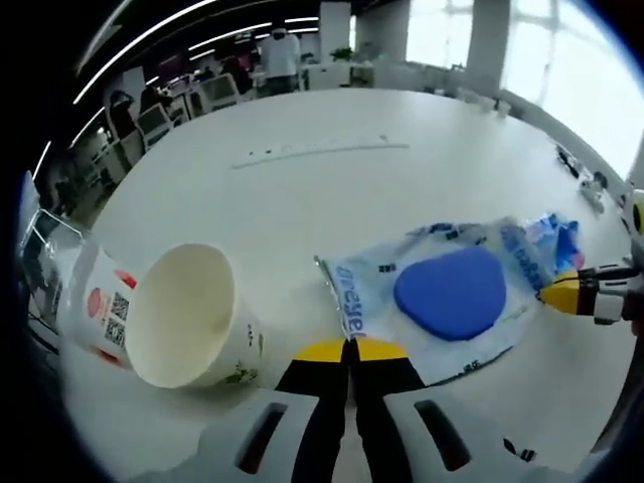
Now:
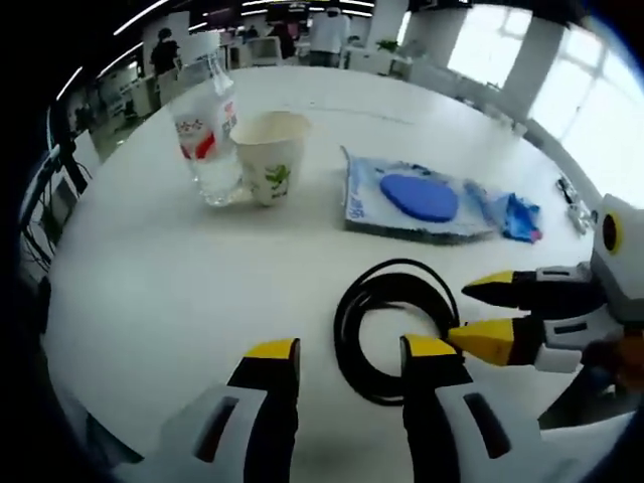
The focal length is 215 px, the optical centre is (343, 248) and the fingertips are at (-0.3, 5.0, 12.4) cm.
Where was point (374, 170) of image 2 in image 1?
[378, 271]
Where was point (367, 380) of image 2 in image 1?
out of view
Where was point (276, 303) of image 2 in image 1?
out of view
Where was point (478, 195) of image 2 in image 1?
[521, 248]
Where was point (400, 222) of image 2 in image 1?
[437, 364]
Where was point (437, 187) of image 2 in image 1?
[472, 259]
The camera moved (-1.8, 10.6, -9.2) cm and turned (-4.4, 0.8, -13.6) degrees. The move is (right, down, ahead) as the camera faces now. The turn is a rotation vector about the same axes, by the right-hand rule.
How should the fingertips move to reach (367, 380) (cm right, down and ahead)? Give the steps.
Same point in image 1: out of view, so can't triangulate
Depth ≈ 13.1 cm
Right of the camera ≈ 1.7 cm
Down from the camera ≈ 9.4 cm
Offset = (right, down, depth) - fingertips = (1.7, 9.4, 13.1) - (-0.3, 5.0, 12.4) = (2.0, 4.4, 0.7) cm
Between the fingers? no
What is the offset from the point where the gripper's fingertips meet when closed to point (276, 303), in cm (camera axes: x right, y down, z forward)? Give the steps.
Same point in image 1: out of view, so can't triangulate
Depth ≈ 15.8 cm
Right of the camera ≈ -5.3 cm
Down from the camera ≈ 4.3 cm
Offset = (right, down, depth) - fingertips = (-5.3, 4.3, 15.8) - (-0.3, 5.0, 12.4) = (-5.0, -0.7, 3.4) cm
Between the fingers? no
